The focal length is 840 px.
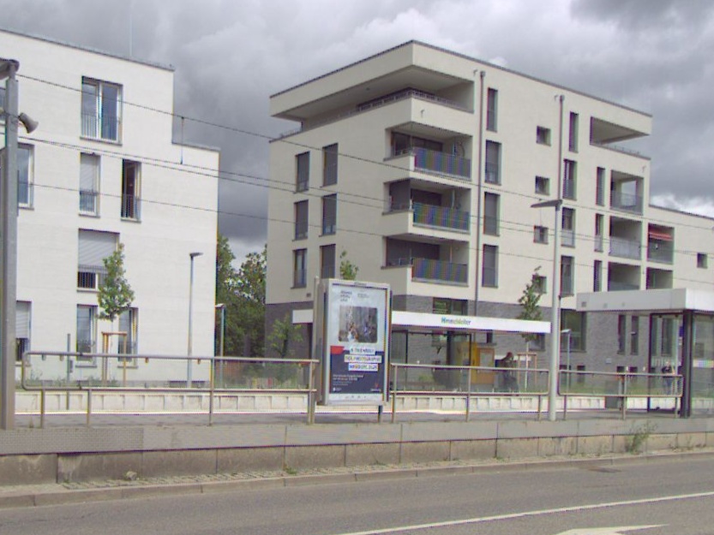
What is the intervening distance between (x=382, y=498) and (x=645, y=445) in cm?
963

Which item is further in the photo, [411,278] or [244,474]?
[411,278]

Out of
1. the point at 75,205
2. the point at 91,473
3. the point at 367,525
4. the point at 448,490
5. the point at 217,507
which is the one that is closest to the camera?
the point at 367,525

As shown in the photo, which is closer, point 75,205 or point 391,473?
point 391,473

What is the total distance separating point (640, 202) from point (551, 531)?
57467mm

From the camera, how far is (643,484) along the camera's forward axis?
12.6 metres

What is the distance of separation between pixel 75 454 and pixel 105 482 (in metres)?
0.62

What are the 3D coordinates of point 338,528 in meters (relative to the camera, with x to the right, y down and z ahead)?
(-0.17, 2.40, 8.06)

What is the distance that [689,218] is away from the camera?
6757 cm

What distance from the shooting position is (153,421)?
10672 millimetres

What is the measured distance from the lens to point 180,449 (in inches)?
433

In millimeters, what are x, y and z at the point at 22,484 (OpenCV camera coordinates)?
(-3750, 2343, 8882)

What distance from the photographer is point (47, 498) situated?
29.0 ft

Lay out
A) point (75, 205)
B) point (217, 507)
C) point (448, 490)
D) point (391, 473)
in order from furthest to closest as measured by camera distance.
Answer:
point (75, 205)
point (391, 473)
point (448, 490)
point (217, 507)

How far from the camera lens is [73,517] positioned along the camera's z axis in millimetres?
8031

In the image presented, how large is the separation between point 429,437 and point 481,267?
37.6 meters

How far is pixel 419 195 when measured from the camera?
5112 cm

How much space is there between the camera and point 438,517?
8.91 metres

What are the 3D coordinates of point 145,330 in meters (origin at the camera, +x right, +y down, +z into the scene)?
(-9.03, 2.53, 35.45)

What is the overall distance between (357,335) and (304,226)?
39329 millimetres

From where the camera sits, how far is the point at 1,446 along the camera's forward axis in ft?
30.0

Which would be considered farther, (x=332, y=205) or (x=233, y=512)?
(x=332, y=205)

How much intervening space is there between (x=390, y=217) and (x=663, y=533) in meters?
39.2
